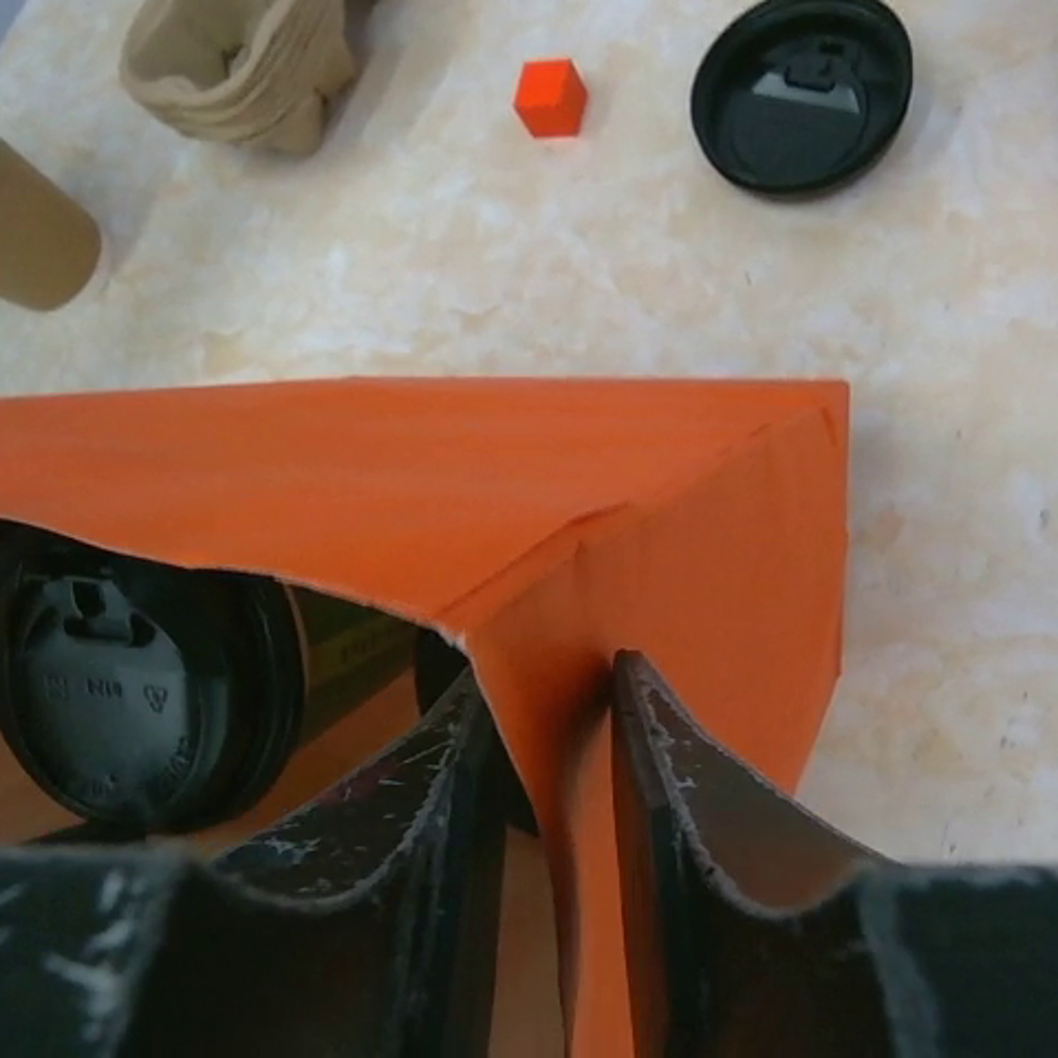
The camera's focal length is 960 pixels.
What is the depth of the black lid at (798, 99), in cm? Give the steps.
Actual size ≈ 9.1 cm
Opposite edges: (693, 99), (909, 99)
Size in pixels = 909 - 693 = 216 px
Depth = focal length × actual size / size in pixels = 960 × 9.1 / 216 = 40.4 cm
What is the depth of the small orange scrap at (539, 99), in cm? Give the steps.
Actual size ≈ 3.6 cm
Opposite edges: (514, 102), (586, 95)
Size in pixels = √((586 - 514)² + (102 - 95)²) = 72 px
Depth = focal length × actual size / size in pixels = 960 × 3.6 / 72 = 48.0 cm
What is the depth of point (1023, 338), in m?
0.367
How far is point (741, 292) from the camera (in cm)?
41.4
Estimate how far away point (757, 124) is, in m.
0.418
